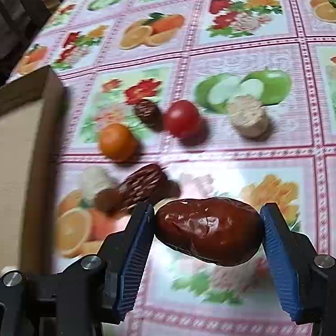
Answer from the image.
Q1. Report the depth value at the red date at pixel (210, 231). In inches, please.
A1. 4.2 inches

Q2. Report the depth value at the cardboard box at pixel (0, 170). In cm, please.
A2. 27.1 centimeters

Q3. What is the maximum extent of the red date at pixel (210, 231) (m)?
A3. 0.046 meters

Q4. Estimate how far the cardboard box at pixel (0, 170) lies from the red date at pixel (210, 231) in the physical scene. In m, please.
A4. 0.302 meters

